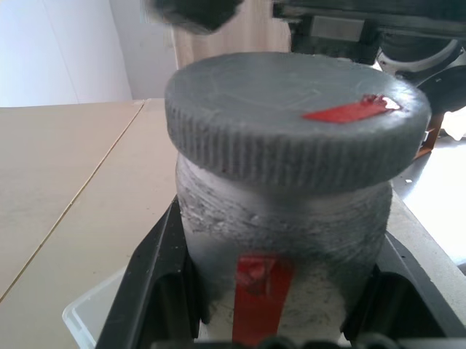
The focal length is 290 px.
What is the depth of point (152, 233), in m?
0.070
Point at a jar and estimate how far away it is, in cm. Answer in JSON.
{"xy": [280, 241], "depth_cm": 5.4}
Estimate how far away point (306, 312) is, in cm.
6.0
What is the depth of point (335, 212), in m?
0.053
